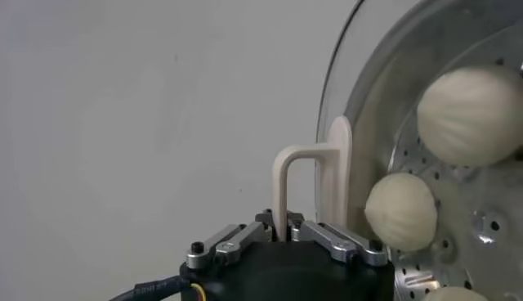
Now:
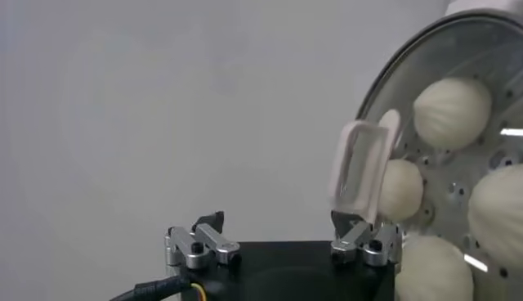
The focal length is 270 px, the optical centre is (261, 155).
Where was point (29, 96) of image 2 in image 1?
out of view
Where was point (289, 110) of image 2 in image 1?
[263, 113]
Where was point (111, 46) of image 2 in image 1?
[36, 61]
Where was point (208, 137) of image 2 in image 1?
[173, 155]
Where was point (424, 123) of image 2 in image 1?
[434, 133]
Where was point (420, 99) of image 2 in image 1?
[425, 100]
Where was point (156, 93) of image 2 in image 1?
[102, 112]
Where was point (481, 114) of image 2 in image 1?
[517, 119]
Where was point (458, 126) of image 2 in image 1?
[484, 137]
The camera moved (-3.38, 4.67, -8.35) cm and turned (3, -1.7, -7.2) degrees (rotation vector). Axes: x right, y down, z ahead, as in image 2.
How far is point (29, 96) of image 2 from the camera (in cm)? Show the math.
In image 1: out of view, so can't triangulate
Estimated depth: about 55.5 cm
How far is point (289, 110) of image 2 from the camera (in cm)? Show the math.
In image 1: (263, 113)
Lens distortion: small
Corrected for the turn = (263, 113) rotated by (-3, 1.7, 7.2) degrees = (275, 128)
Parallax in y = 128 - 110 = 18 px
Pixels from centre = 128 - 155 = -27 px
Depth = (focal length * move down - pixels from centre * move ahead) / parallax = (270 * 4.67 - (-27) * (-8.35)) / 18 = (1260.9 - 225.45) / 18 = 1035.45 / 18 = 57.5 cm
